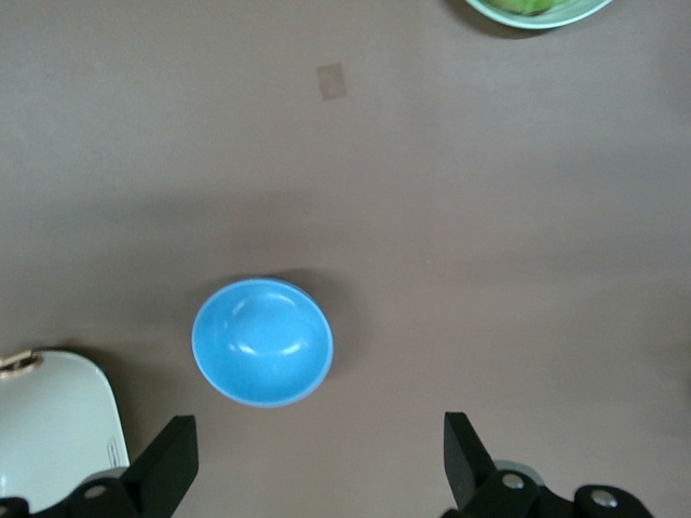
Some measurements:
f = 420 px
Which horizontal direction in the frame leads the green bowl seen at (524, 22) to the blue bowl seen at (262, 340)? Left.
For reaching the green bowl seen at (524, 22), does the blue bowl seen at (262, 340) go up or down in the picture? Up.
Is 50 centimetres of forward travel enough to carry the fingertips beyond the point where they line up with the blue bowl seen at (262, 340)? Yep.
